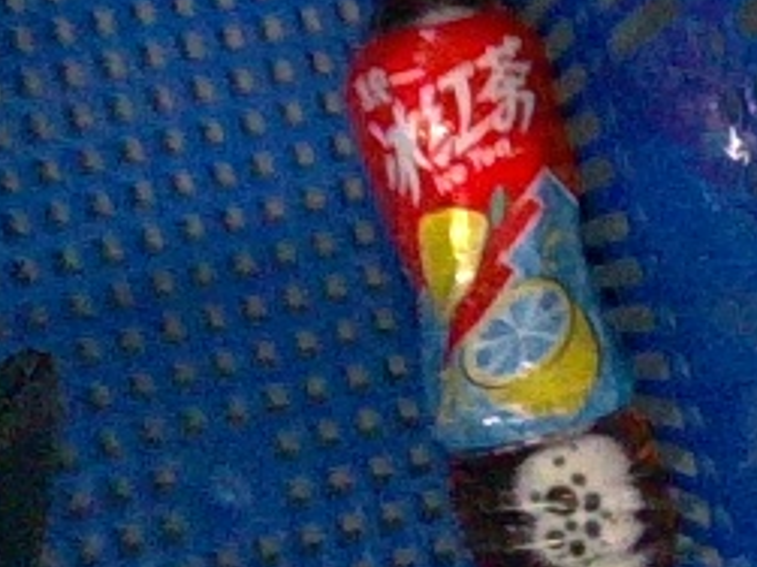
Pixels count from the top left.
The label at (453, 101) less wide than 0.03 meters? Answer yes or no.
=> No.
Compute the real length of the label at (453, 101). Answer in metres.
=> 0.123 meters.
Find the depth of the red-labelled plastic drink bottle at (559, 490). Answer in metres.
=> 0.338 meters.
